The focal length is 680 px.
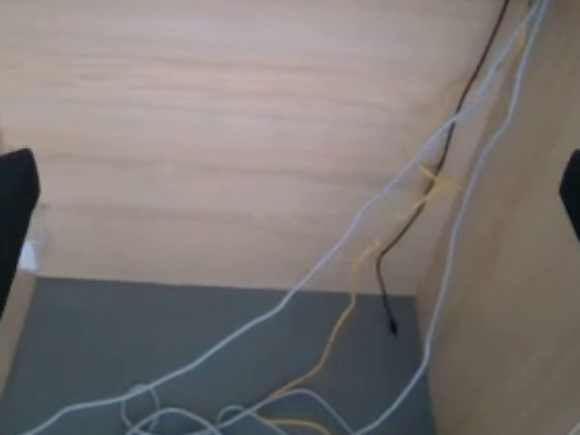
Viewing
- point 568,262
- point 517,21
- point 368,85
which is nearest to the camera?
point 568,262

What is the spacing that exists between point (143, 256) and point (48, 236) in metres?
0.170

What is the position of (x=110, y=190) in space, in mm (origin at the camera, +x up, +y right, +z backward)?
(43, -296, -1121)

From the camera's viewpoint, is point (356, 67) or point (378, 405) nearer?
point (356, 67)

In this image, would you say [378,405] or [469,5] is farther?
[378,405]

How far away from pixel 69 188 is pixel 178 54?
0.326 metres

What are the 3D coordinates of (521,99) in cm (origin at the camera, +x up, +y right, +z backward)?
(15.4, 30.1, -92.0)

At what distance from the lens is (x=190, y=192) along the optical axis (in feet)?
3.714

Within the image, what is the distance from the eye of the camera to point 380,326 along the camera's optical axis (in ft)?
4.206

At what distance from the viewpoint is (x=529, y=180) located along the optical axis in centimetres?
89.4

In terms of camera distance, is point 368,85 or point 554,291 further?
point 368,85

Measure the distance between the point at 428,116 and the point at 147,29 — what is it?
0.425 m

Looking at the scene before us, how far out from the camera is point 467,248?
1.075 meters

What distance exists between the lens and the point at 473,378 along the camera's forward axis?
1041 millimetres

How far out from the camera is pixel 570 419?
0.783m

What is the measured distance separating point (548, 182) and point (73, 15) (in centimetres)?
63.5

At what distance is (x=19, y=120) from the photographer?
1008 mm

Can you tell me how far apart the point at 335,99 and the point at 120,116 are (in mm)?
317

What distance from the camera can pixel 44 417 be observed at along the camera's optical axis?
43.86 inches

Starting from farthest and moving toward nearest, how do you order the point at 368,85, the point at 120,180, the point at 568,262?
the point at 120,180, the point at 368,85, the point at 568,262

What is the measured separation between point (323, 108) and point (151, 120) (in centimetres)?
25.4

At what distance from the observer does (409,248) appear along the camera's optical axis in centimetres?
123.8

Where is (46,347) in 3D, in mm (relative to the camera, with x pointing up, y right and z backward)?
(-226, -423, -1184)
